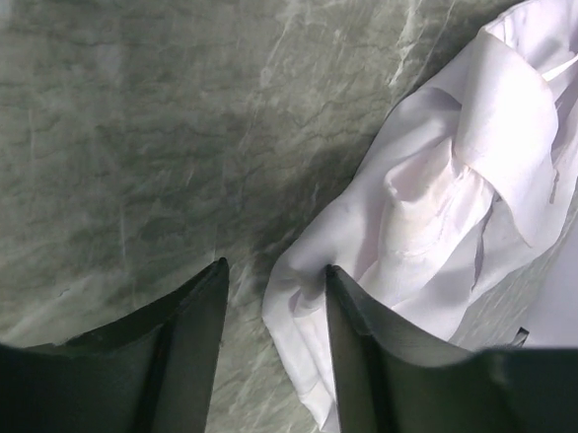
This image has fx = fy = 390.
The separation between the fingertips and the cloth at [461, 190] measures 3.4 inches.
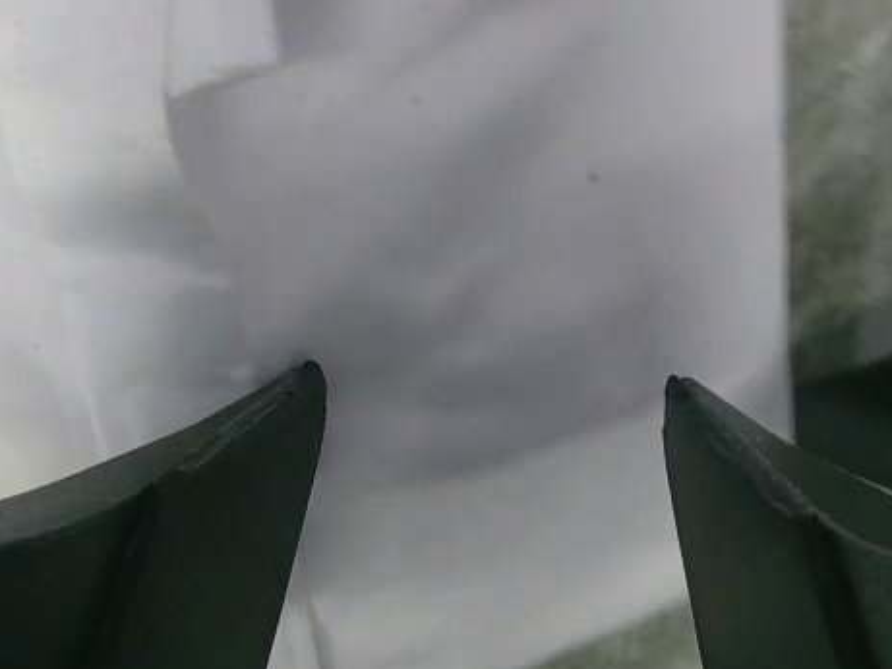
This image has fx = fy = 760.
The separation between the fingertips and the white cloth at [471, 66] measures 2.6 inches.
